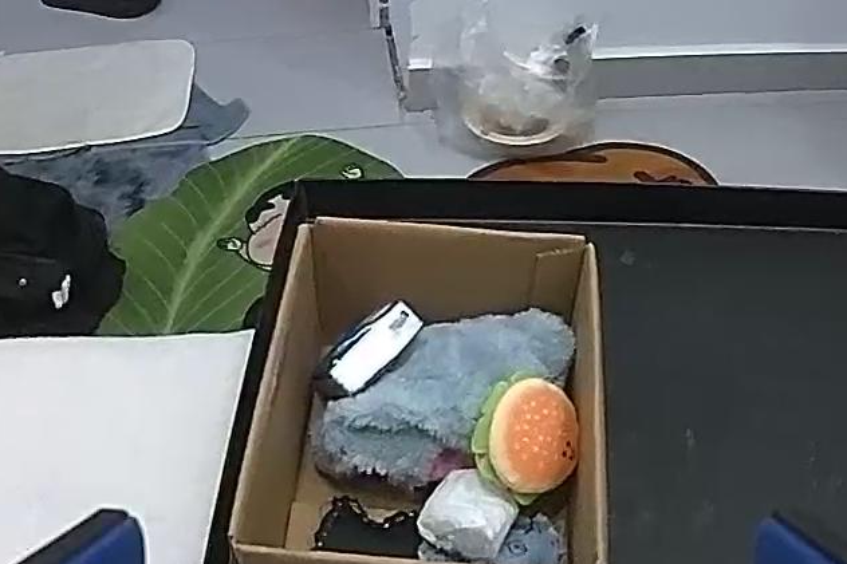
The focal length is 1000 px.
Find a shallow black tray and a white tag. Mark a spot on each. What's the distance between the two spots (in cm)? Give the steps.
Shallow black tray: pixel (749, 409), depth: about 56.1 cm
White tag: pixel (370, 351), depth: about 48.9 cm
Offset across the image: about 21.7 cm
Depth offset = 56.1 - 48.9 = 7.2 cm
Distance = sqrt(offset across the image^2 + depth offset^2) = sqrt(21.7^2 + 7.2^2) = 22.9 cm
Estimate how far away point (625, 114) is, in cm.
157.4
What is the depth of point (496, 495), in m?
0.467
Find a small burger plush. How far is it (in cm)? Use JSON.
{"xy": [531, 436], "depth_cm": 46.0}
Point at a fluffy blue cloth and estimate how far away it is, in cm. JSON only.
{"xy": [454, 382], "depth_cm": 48.3}
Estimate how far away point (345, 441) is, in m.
0.482
